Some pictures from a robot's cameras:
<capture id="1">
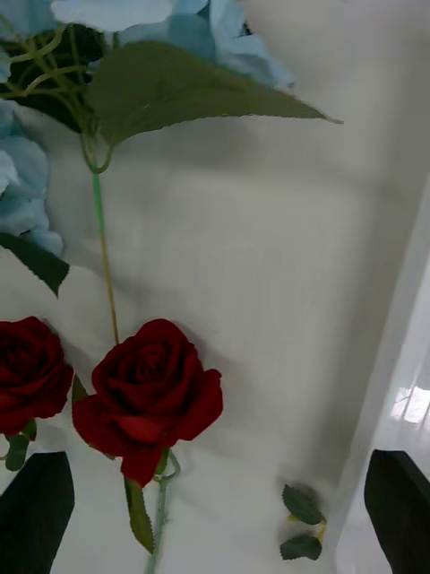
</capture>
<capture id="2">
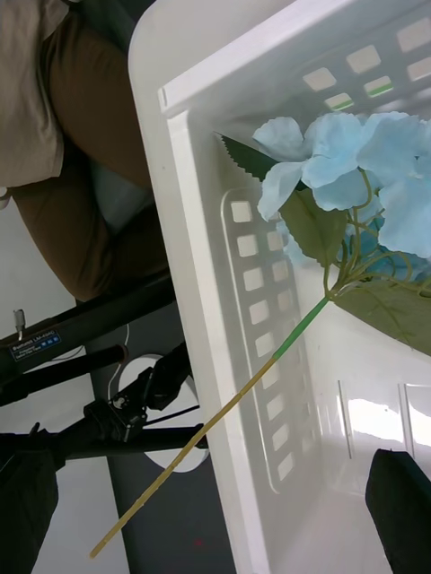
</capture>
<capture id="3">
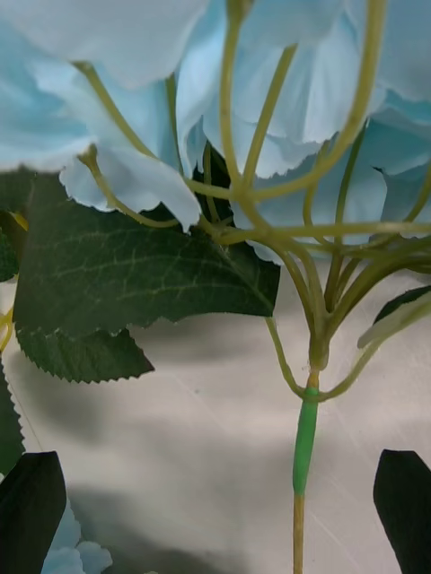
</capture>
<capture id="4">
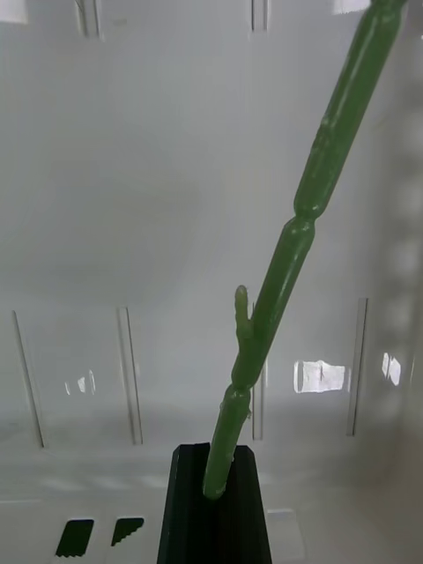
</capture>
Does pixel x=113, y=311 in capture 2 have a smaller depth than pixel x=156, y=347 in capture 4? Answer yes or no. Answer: no
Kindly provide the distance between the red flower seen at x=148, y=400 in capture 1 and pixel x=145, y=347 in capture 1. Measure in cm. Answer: approximately 3.6 cm
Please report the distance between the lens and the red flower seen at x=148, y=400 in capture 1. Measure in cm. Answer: approximately 21.2 cm
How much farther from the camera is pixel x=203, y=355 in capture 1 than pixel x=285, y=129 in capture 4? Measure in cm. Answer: 12.0 cm
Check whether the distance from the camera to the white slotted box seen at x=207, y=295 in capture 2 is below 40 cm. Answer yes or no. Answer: yes
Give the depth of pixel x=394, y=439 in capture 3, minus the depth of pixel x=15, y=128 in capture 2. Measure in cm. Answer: -58.0 cm
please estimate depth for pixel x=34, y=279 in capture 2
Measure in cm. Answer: approximately 168.1 cm
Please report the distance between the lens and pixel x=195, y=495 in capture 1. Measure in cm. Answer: approximately 30.2 cm
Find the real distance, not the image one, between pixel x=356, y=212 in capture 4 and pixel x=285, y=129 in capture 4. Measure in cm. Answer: approximately 4.4 cm
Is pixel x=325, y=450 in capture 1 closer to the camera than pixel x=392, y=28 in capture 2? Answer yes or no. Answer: no
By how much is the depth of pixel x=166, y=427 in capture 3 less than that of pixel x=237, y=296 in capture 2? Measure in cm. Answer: 11.0 cm
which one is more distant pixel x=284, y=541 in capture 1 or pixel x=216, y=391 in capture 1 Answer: pixel x=284, y=541 in capture 1
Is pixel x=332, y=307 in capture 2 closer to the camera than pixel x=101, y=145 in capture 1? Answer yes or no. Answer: no
